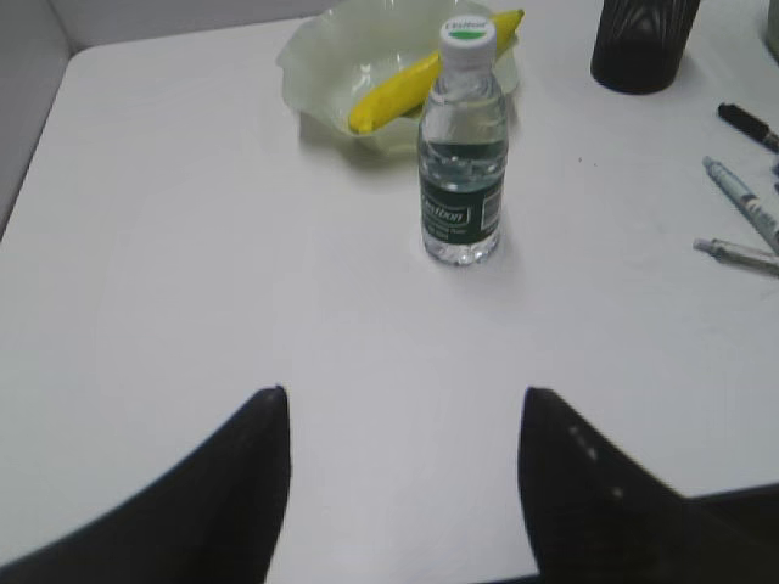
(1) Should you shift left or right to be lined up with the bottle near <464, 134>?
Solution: right
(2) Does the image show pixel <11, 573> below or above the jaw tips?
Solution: below
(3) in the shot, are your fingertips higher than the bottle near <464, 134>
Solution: no
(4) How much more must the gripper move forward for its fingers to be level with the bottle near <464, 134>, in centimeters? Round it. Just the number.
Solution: 26
